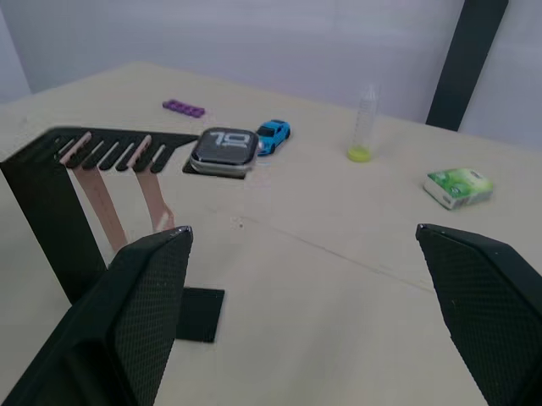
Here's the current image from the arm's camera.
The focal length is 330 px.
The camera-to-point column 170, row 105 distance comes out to 66.9 centimetres.
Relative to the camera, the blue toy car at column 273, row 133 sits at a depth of 55.8 centimetres.
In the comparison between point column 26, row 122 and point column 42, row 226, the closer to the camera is point column 42, row 226.
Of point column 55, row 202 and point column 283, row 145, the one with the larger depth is point column 283, row 145.
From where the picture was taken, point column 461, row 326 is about 8.2 centimetres away.
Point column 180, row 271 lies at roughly 9.4 centimetres from the camera.
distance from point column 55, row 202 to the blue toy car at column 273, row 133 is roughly 38.3 centimetres
